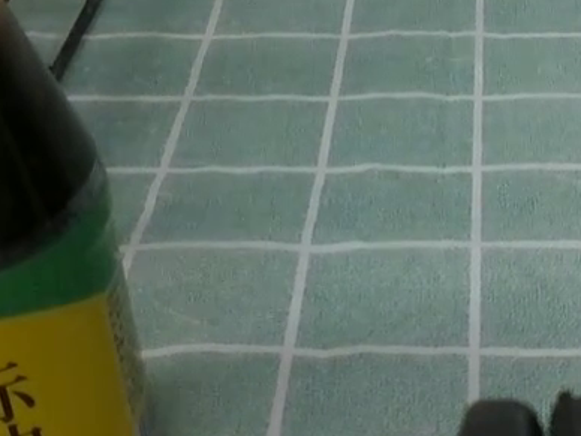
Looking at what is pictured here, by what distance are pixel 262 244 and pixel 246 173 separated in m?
0.04

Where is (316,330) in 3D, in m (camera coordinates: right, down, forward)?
(0.007, 0.030, 0.365)

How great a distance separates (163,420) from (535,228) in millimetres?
119

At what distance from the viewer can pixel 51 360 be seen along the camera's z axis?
27.9 cm

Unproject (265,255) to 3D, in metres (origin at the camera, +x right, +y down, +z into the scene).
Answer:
(-0.007, 0.011, 0.391)

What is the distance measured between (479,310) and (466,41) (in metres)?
0.14

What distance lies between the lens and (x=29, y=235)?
0.858 ft

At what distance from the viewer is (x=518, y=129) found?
16.83 inches

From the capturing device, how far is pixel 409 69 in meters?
0.46

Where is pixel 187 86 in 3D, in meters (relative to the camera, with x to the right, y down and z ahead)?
(-0.034, -0.044, 0.463)

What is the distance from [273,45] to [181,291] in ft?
0.42

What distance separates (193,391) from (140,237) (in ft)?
0.21

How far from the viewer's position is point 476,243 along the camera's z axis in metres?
0.39

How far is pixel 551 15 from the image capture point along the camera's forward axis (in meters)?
0.48

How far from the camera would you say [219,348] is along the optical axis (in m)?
0.36

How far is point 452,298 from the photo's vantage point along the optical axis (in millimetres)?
369

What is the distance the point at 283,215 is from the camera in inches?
15.94
